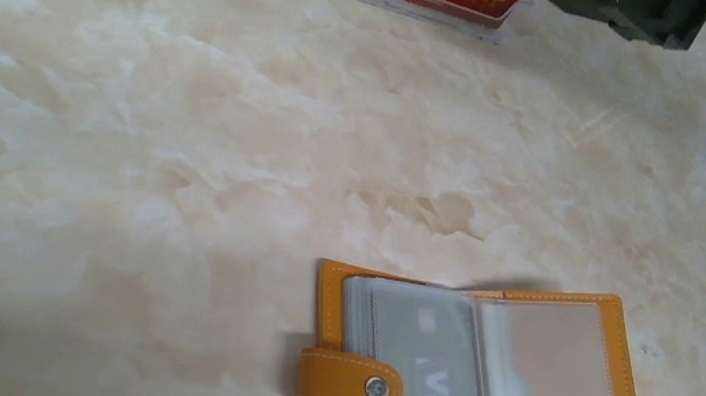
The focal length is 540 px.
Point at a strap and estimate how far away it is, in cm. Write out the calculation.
Location: (342, 381)
Edge pixels: (300, 372), (401, 395)
Span in the image = √((401 - 300)² + (395 - 372)²) = 104 px
Physical span ≈ 3.9 cm
Distance from the camera = focal length · physical span / span in the image = 540 · 3.9 / 104 = 20.2 cm
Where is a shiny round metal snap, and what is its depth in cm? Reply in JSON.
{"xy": [377, 388], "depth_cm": 19.9}
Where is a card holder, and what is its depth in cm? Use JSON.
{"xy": [554, 381], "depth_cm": 25.4}
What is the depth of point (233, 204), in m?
0.231
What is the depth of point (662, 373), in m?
0.325
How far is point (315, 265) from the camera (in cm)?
24.0
